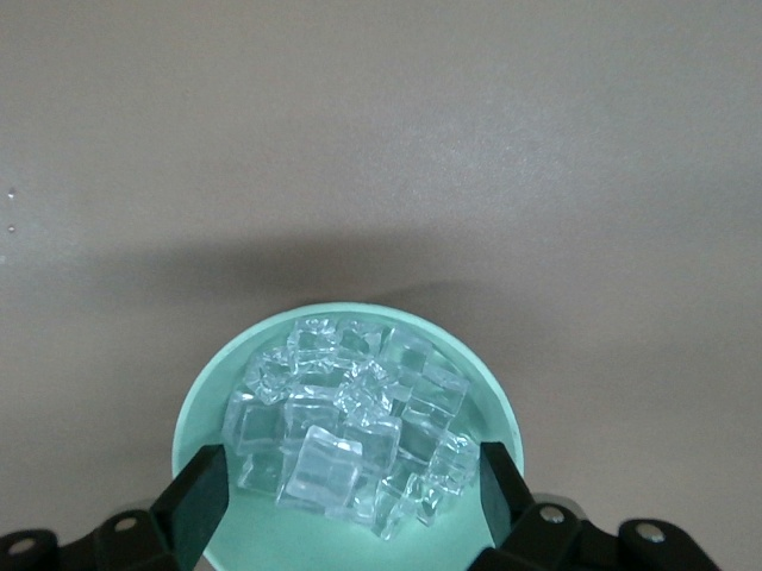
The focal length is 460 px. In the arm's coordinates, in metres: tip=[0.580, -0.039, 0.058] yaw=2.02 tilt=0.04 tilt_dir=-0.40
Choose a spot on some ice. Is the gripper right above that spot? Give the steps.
Ice: pixel (329, 463)
Spot straight below the gripper: (360, 410)
Error right in the picture ≈ -0.015 m
Error up in the picture ≈ -0.025 m
Picture right, in the arm's axes = (cos(yaw), sin(yaw)) = (cos(2.02), sin(2.02)) = (-0.434, 0.901)
Picture up, in the arm's axes = (-sin(yaw), cos(yaw)) = (-0.901, -0.434)
Move = error right × picture right + error up × picture up = -0.015 × (-0.434, 0.901) + (-0.025) × (-0.901, -0.434) = (0.029, -0.003) m
Target = tip + move = (0.580, -0.039) + (0.029, -0.003) = (0.609, -0.042) m
Distance to move = √(0.029² + (-0.003)²) = 0.029 m
Lined up (within 0.02 m)? 0.029 ≥ 0.02, so no
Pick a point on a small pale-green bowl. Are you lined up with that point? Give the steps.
Small pale-green bowl: pixel (260, 535)
Spot straight below the gripper: (360, 410)
Error right in the picture ≈ -0.045 m
Error up in the picture ≈ -0.054 m
Picture right, in the arm's axes = (cos(yaw), sin(yaw)) = (cos(2.02), sin(2.02)) = (-0.434, 0.901)
Picture up, in the arm's axes = (-sin(yaw), cos(yaw)) = (-0.901, -0.434)
Move = error right × picture right + error up × picture up = -0.045 × (-0.434, 0.901) + (-0.054) × (-0.901, -0.434) = (0.068, -0.017) m
Target = tip + move = (0.580, -0.039) + (0.068, -0.017) = (0.648, -0.056) m
Distance to move = √(0.068² + (-0.017)²) = 0.070 m
Lined up (within 0.02 m)? 0.070 ≥ 0.02, so no
